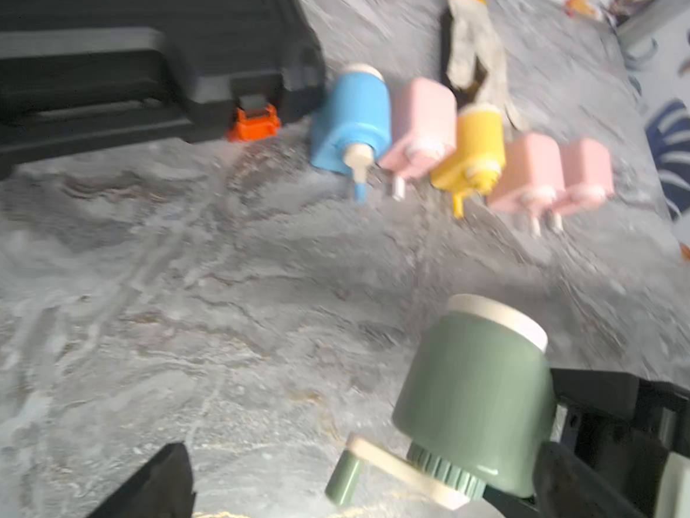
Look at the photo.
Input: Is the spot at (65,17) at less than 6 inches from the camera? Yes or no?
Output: no
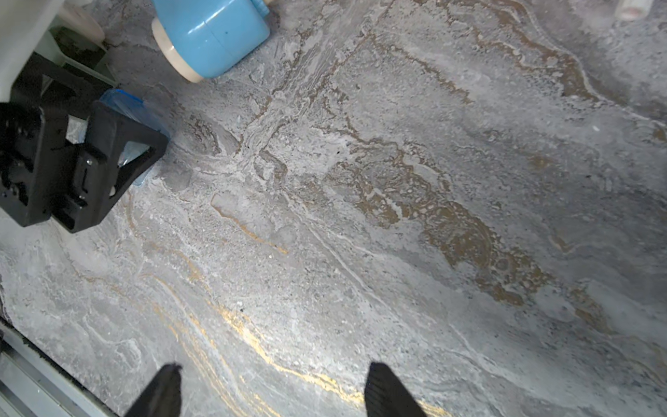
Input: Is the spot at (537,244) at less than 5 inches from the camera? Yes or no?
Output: no
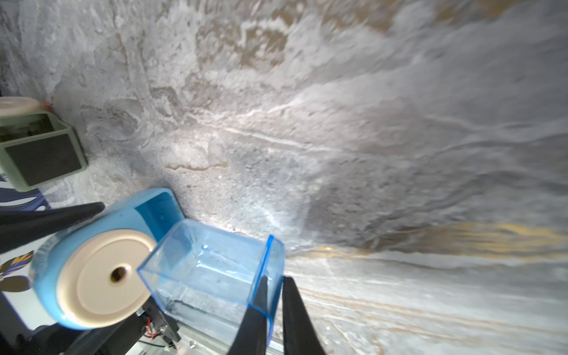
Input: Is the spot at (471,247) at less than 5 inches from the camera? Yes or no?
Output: yes
